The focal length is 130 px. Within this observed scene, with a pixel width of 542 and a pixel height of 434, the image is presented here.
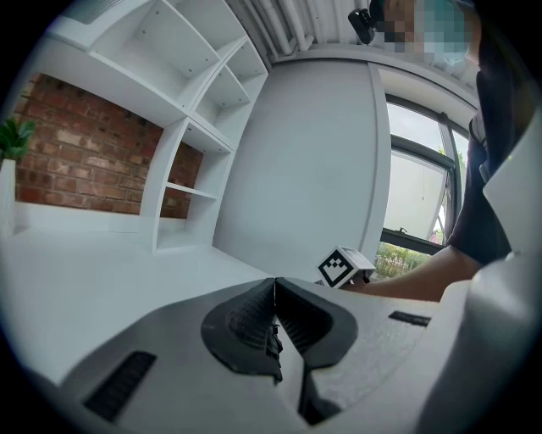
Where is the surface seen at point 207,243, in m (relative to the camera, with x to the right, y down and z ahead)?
(-0.343, 0.142, 0.617)

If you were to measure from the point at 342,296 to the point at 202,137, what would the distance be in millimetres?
675

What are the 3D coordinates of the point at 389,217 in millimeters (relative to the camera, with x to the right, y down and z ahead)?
(1037, 9, 918)

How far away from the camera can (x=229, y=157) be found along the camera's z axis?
1.981 ft

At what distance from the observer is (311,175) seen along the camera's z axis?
79.0 centimetres

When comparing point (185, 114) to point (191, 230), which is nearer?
point (185, 114)

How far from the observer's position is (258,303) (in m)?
0.078

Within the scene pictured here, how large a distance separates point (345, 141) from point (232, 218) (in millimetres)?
988

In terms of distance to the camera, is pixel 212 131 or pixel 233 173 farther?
pixel 233 173

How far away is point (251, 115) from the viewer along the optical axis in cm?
101.4

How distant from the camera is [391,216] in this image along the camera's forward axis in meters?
0.910

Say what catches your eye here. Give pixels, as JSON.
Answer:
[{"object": "large window", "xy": [414, 204]}]

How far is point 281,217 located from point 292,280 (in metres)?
0.743

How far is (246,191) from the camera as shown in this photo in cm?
94.7

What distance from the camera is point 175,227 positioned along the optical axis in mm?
634

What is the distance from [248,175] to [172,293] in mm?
873

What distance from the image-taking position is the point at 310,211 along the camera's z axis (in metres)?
0.779

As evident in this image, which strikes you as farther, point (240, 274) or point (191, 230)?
point (191, 230)
